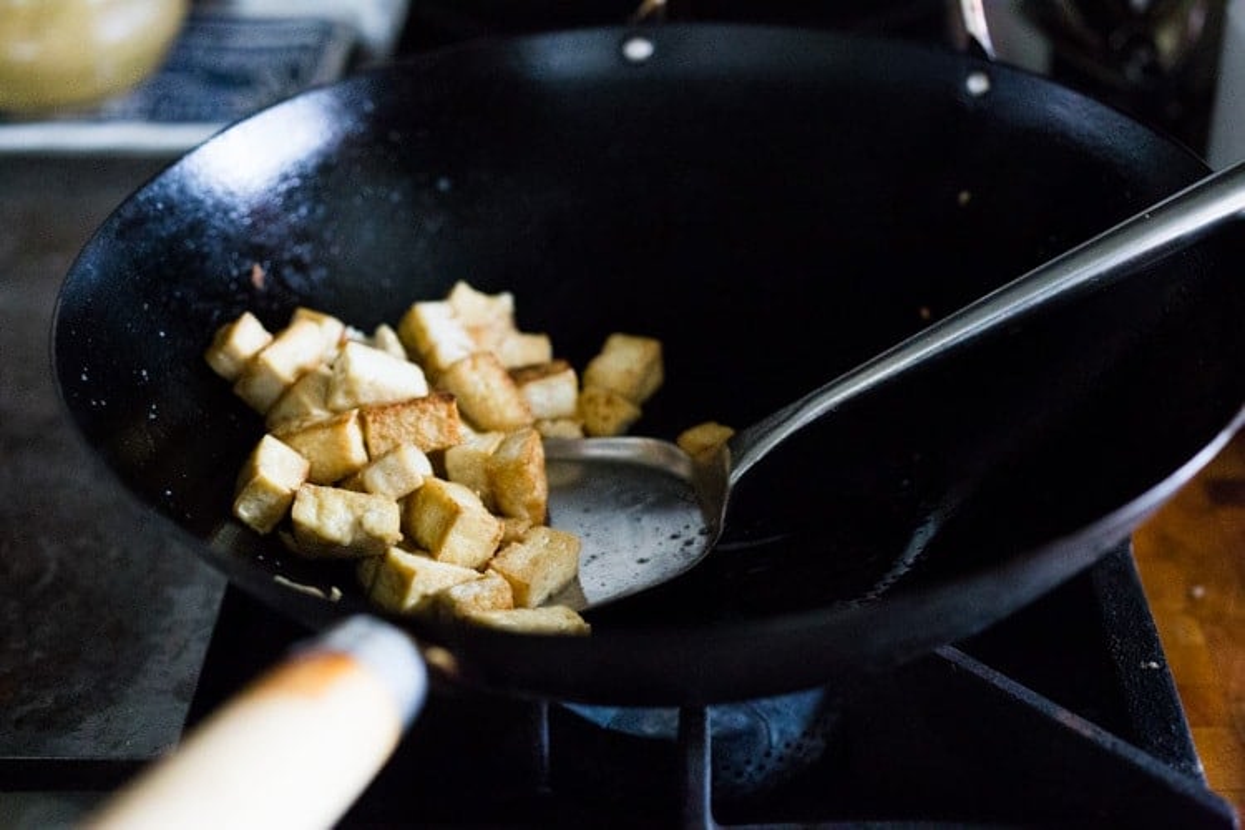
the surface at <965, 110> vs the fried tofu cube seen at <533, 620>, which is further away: The surface at <965, 110>.
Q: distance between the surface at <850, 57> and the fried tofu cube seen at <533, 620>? 19.7 centimeters.
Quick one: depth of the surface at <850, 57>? 54.2 centimeters.
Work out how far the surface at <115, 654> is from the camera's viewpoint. 50.9 centimeters.
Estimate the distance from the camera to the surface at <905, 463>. 53.5 centimeters.
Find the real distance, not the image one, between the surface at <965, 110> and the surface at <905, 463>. 10.0 centimeters.
